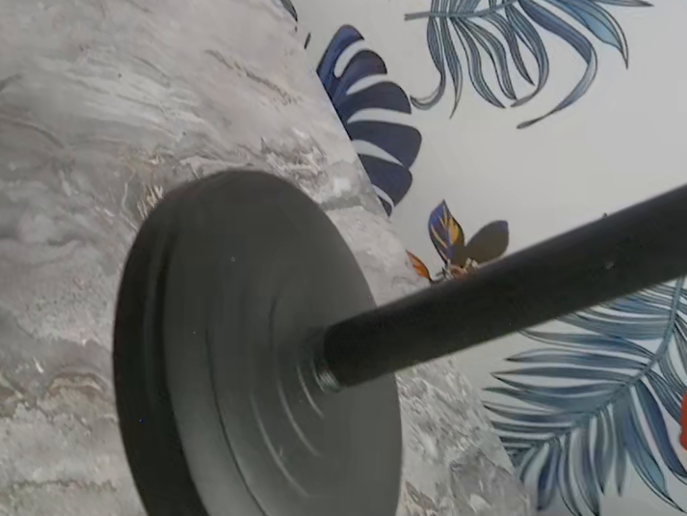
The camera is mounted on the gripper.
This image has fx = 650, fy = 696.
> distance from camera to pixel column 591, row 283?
Approximately 16.4 centimeters.
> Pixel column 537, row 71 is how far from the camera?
Its depth is about 66.8 centimeters.
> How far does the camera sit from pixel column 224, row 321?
About 16.1 centimeters.
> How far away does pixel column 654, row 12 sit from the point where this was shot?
Estimated at 61.6 centimeters.
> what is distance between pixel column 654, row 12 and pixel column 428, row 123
The distance is about 22.5 centimeters.
